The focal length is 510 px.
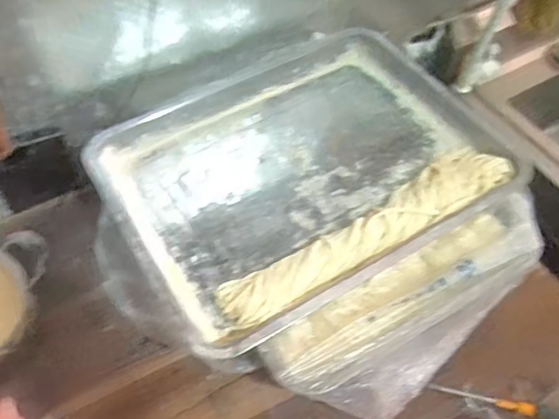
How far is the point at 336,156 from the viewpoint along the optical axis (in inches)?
25.13

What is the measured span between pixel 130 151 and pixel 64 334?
232mm

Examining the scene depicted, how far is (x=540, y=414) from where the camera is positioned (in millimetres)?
514

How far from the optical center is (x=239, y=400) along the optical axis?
0.547 m

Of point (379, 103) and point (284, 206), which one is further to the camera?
point (379, 103)

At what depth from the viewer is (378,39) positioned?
28.25 inches

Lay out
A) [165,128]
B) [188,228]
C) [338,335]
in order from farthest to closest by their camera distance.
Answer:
[165,128] → [188,228] → [338,335]

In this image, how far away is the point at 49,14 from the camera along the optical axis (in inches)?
21.78

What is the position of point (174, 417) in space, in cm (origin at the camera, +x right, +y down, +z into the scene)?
(-11.2, 22.3, 53.6)

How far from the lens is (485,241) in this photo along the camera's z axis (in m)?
0.570

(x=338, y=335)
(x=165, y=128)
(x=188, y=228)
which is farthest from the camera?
(x=165, y=128)

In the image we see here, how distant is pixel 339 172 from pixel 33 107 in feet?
1.224

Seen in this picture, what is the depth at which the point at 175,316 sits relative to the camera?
47.7 centimetres

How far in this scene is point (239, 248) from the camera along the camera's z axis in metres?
0.558

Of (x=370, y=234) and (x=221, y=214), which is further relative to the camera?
(x=221, y=214)

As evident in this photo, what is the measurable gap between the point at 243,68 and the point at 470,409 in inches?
20.61

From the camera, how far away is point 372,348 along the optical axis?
0.500 m

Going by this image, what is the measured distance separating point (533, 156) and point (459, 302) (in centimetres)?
45.1

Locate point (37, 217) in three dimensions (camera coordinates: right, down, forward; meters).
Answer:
(-0.327, 0.011, 0.684)

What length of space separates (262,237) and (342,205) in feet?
0.336

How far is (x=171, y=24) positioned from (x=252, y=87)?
13.7cm

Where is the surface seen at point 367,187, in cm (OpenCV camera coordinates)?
(10.6, -2.7, 61.0)
